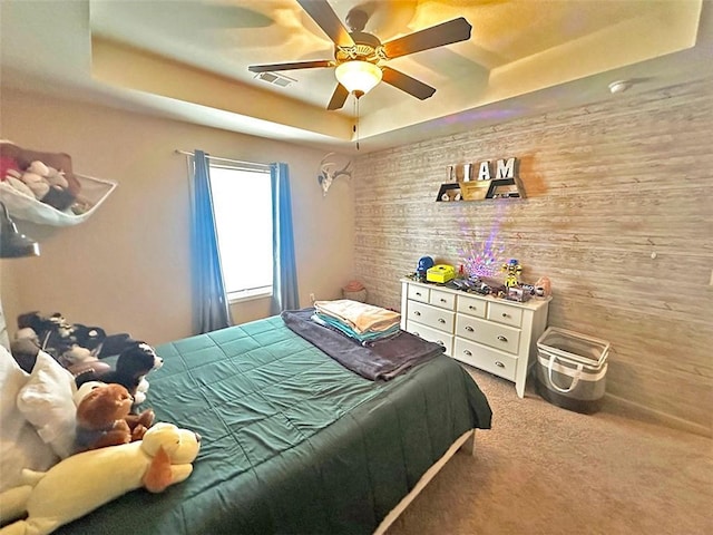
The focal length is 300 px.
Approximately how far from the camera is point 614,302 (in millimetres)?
2262

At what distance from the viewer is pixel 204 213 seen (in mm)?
2889

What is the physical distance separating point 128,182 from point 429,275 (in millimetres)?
2862

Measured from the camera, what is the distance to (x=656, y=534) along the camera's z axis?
138 centimetres

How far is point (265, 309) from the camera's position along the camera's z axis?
3.57 m

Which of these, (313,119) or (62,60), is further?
(313,119)

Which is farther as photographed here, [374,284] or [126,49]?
[374,284]

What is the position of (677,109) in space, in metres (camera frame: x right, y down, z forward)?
(2.09, -1.02, 1.92)

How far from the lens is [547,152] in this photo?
2480 millimetres

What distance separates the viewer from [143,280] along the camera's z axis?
2.68m

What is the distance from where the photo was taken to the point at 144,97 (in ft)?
7.06

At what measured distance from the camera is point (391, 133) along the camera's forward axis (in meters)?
3.07

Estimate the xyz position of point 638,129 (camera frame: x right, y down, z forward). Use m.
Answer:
(1.97, -0.96, 2.07)

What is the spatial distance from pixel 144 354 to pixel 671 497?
2.78 meters

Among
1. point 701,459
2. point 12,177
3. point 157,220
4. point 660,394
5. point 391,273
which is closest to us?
point 12,177

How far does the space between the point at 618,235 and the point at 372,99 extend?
2344 millimetres

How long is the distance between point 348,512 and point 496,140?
9.82 ft

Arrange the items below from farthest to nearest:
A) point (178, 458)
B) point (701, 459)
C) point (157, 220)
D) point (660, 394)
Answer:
point (157, 220) > point (660, 394) > point (701, 459) > point (178, 458)

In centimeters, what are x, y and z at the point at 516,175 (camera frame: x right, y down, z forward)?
(141, -81, 262)

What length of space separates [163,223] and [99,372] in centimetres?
176

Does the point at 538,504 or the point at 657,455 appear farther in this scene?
the point at 657,455

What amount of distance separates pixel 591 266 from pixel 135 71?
11.9 ft

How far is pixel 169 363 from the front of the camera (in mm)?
1723
